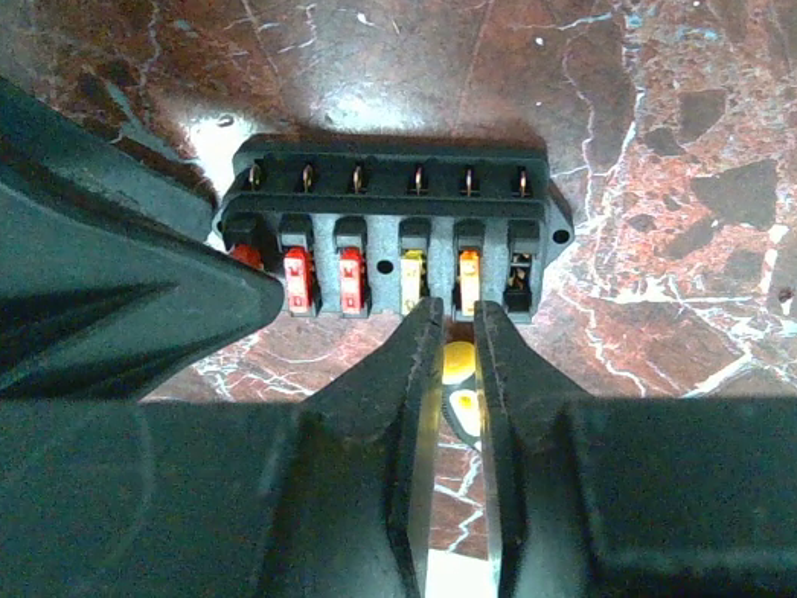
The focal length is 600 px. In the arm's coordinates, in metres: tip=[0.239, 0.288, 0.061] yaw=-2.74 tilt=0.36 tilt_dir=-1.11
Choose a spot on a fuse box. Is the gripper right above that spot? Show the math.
Fuse box: pixel (390, 220)
Spot straight below the gripper: (444, 263)
Error right in the image ≈ -0.014 m
Error up in the image ≈ 0.013 m
Image right, in the arm's axes = (cos(yaw), sin(yaw)) = (cos(-2.74), sin(-2.74)) = (-0.920, -0.391)
Image up, in the arm's axes = (-sin(yaw), cos(yaw)) = (0.391, -0.920)
Move = error right * image right + error up * image up = -0.014 * (-0.920, -0.391) + 0.013 * (0.391, -0.920) = (0.018, -0.006) m
Goal = tip + move = (0.239, 0.288) + (0.018, -0.006) = (0.257, 0.282) m
Distance to move = sqrt(0.018^2 + (-0.006)^2) = 0.019 m
Lined up (within 0.02 m)? 0.019 < 0.02, so yes
